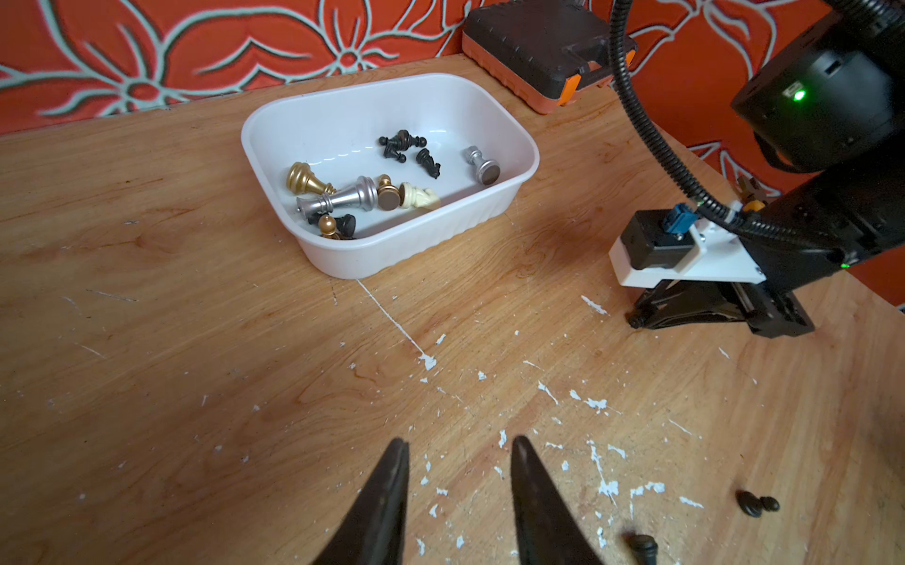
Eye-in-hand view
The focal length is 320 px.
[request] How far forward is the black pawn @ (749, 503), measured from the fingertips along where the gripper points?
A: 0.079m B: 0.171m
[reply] A
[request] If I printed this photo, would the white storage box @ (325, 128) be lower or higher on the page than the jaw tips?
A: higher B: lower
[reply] A
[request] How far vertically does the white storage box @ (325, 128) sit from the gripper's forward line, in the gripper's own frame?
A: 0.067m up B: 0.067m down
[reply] A
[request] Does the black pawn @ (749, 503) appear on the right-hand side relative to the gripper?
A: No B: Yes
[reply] B
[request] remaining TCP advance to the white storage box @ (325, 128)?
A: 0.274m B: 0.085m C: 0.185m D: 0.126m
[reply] A
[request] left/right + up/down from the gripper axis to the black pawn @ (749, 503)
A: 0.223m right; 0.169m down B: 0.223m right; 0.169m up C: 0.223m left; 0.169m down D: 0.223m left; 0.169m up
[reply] A
